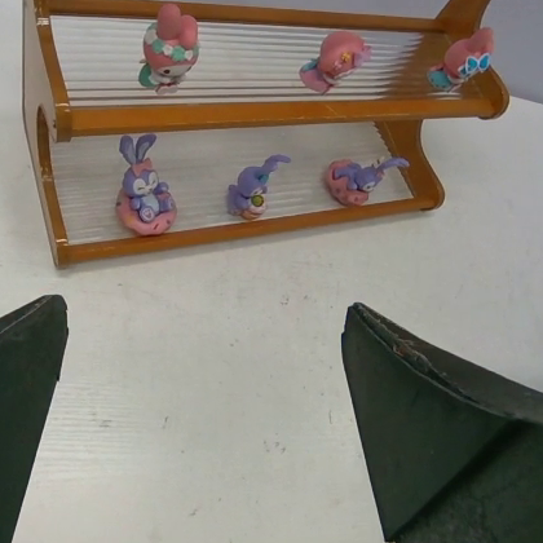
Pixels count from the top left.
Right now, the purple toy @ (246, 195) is 40.5 cm from the gripper tips.
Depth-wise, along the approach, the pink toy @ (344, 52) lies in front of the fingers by 32.8 cm.
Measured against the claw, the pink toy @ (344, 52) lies right.
